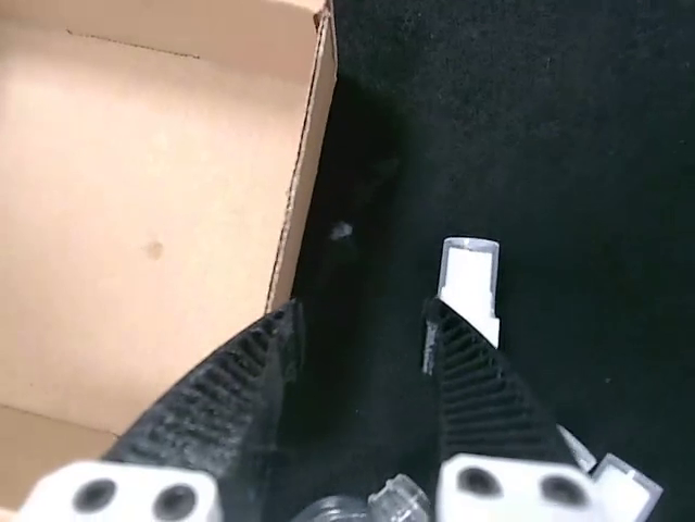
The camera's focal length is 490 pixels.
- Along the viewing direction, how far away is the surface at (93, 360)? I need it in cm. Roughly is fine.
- It's roughly 17 centimeters from the lens.
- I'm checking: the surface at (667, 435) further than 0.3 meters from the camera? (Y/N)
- N
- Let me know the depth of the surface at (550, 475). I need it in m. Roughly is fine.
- Roughly 0.08 meters from the viewpoint.
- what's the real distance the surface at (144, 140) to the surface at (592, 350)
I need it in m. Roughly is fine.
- They're about 0.17 meters apart.
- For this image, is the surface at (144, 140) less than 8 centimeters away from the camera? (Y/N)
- N
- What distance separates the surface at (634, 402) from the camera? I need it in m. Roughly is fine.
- That's 0.16 meters.
